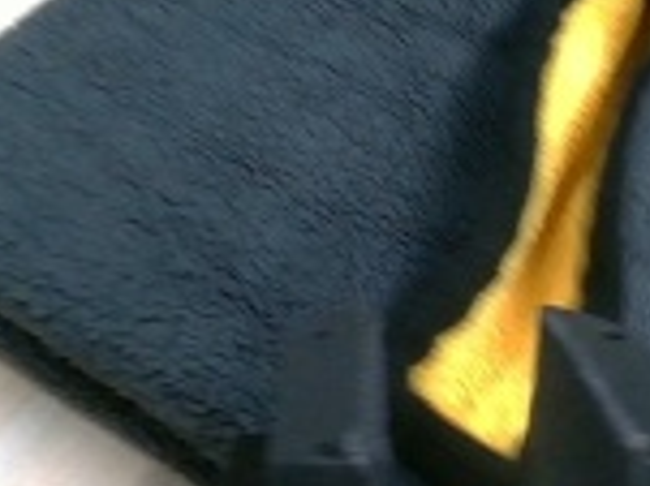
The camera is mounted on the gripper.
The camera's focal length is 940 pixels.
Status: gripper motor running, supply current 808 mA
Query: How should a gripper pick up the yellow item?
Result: Pinch it gently between the jaws
Query: Estimate how far from the lens the point at (419, 354) is. A rough figure will do. Use a full sentence.
Result: The estimated depth of the point at (419, 354) from the camera is 152 mm.
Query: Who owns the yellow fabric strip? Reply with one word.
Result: Unknown
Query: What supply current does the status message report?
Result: 808 mA
Query: Estimate, in the real 3D scene, the distance from the point at (471, 440) to the cloth at (217, 131). A rough figure will do. Reply in plain English.
Result: Straight-line distance, the point at (471, 440) to the cloth at (217, 131): 85 mm.
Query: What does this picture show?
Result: A blurry close-up shows a yellow strip of fabric by dark gripper jaws, over a dark blue-grey textured fabric on a pale surface.
Query: Need the closer of the point at (471, 440) and the point at (221, 49) to the camera. Use a full sentence.
Result: Of the point at (471, 440) and the point at (221, 49), the lower depth value goes to the point at (471, 440).
